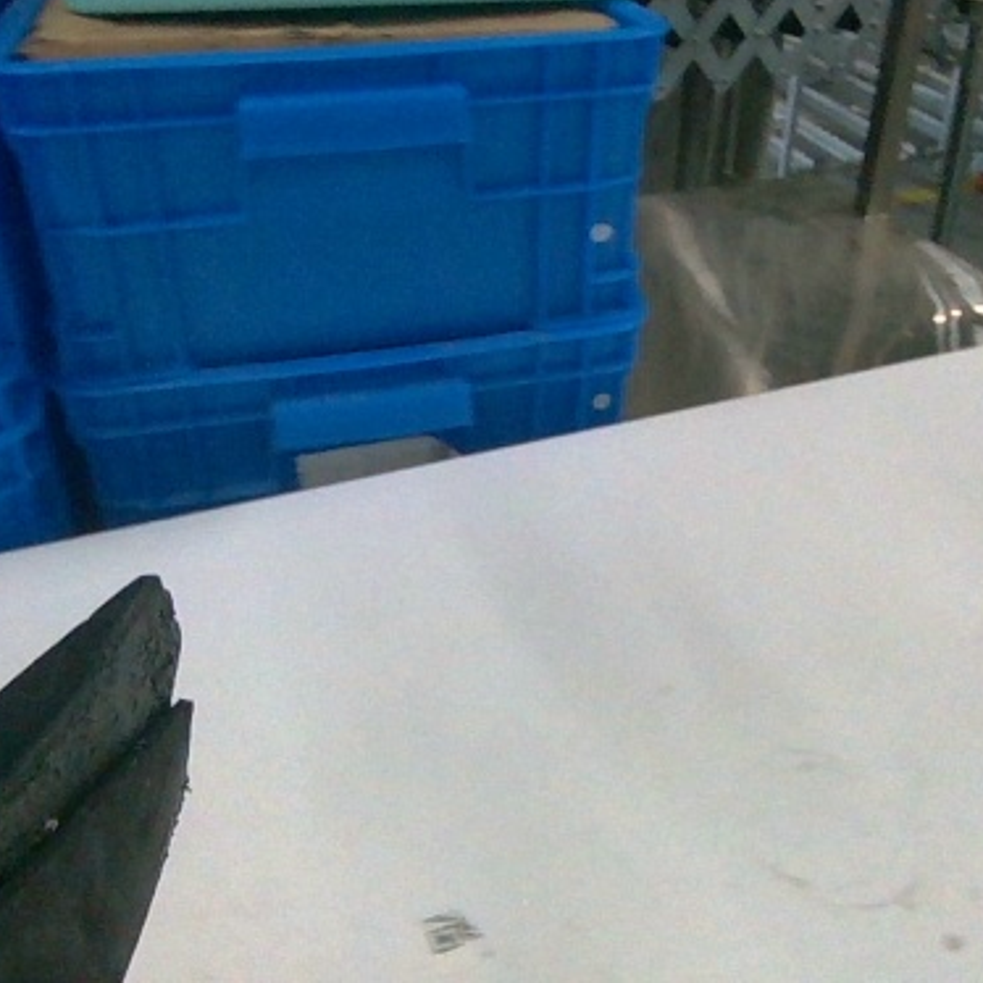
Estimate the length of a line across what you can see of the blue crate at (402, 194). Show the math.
Actual size ~ 29.5 cm
Endpoints: (22, 174), (630, 207)
Size in the image = sqrt((630 - 22)**2 + (207 - 174)**2) = 609 px
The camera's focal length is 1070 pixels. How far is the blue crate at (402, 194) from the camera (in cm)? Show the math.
Depth = focal length * actual size / size in the image = 1070 * 29.5 / 609 = 51.8 cm
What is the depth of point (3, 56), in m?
0.47
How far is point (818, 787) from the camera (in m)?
0.39
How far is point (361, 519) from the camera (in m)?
0.52
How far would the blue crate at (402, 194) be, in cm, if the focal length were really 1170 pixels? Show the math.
Depth = focal length * actual size / size in the image = 1170 * 29.5 / 609 = 56.7 cm
